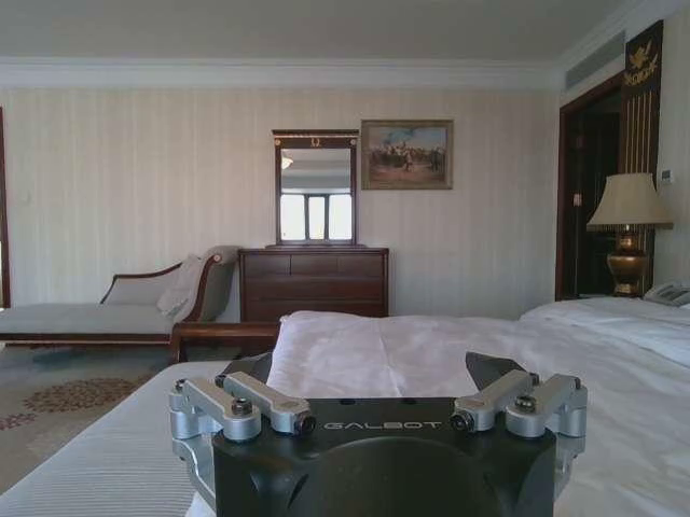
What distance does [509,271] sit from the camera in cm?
378.8

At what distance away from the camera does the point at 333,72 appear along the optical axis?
3.657m

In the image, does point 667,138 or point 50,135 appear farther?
point 50,135

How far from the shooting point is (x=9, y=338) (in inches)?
118.09

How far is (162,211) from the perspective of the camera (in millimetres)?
3695

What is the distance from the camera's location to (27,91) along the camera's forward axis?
360.8cm

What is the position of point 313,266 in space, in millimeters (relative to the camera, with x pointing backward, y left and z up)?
(-3276, 263, -12)

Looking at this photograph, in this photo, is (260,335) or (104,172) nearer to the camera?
(260,335)

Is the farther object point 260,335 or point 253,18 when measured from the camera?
point 253,18

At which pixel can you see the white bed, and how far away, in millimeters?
[431,345], 1250 millimeters

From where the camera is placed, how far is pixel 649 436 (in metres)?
0.710

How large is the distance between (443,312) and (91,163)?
3346 millimetres

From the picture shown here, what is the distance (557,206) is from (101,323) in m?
3.786

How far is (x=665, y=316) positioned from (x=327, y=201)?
8.790 feet

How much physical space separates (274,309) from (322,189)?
1.133 meters

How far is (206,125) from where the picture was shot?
3.665 metres

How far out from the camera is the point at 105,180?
12.027 ft

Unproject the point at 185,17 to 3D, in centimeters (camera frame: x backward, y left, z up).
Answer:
(-292.0, 111.9, 171.6)
